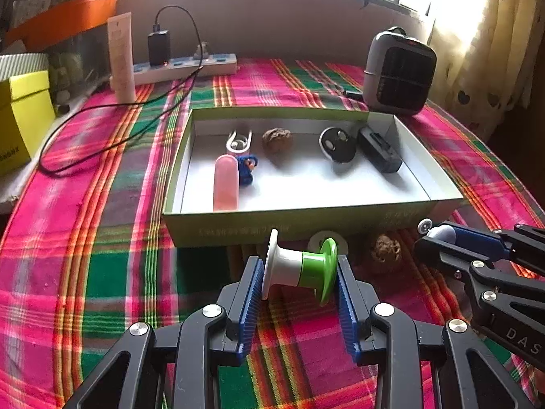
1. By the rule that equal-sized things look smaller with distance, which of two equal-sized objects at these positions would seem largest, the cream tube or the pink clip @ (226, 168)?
The pink clip.
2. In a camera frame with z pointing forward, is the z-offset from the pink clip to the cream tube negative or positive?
Positive.
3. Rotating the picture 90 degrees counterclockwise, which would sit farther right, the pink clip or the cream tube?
The pink clip.
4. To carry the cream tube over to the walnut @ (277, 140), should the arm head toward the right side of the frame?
Yes.
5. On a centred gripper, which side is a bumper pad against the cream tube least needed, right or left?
Right.
